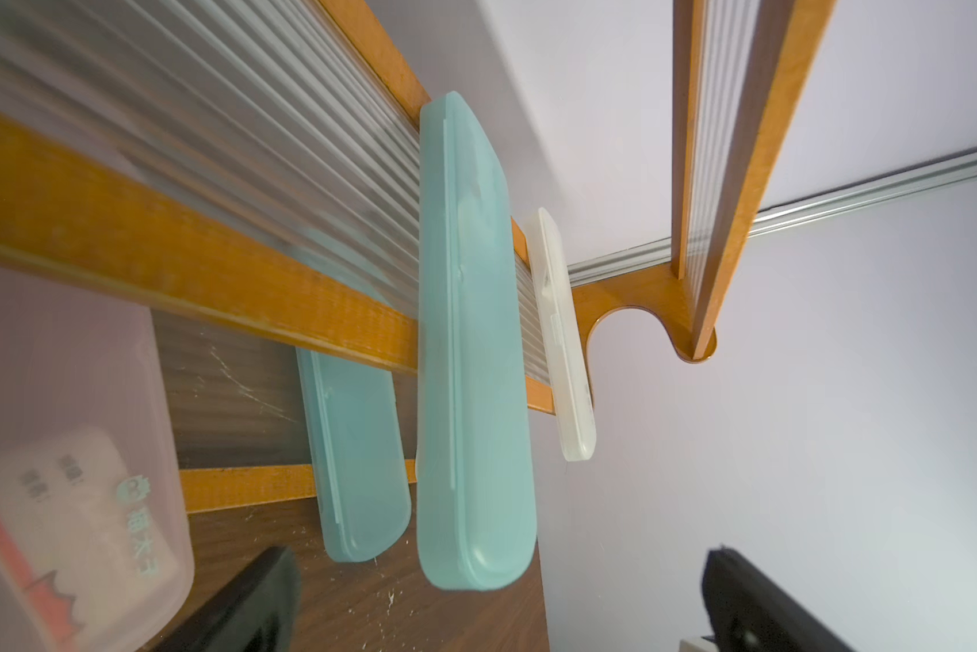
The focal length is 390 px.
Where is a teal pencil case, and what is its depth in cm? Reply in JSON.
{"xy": [475, 490], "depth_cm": 13.5}
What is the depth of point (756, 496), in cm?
60.3
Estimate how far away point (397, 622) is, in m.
0.332
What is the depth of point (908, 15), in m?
0.363
